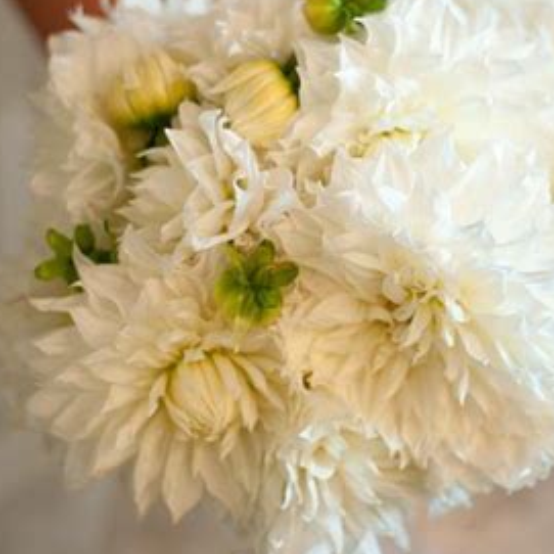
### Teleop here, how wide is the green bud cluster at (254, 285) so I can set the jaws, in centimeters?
3.1 cm

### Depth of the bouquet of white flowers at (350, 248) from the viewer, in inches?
22.7 in

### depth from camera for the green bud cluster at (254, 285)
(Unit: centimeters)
59.2 cm

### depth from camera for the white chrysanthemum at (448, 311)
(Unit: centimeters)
57.2 cm

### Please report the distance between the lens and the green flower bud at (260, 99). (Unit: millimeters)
614 mm

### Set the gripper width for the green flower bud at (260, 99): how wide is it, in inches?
1.3 in

